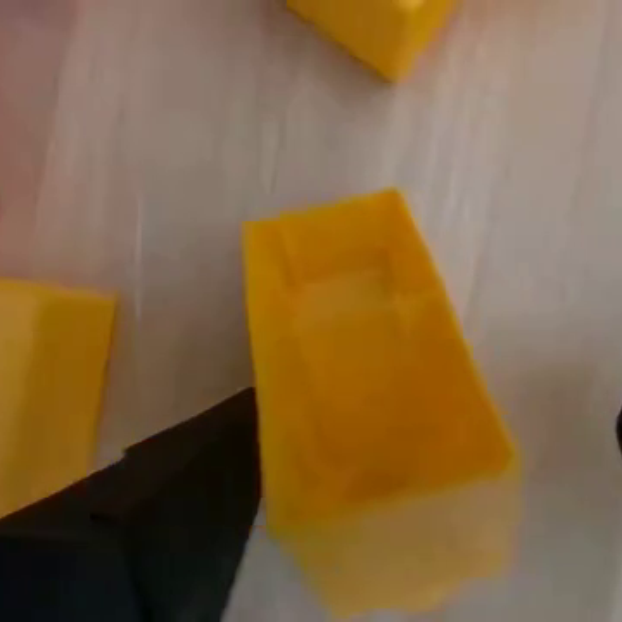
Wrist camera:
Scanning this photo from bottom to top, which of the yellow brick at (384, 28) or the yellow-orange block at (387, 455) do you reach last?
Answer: the yellow brick
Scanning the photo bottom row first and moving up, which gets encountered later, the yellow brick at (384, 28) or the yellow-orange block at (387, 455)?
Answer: the yellow brick
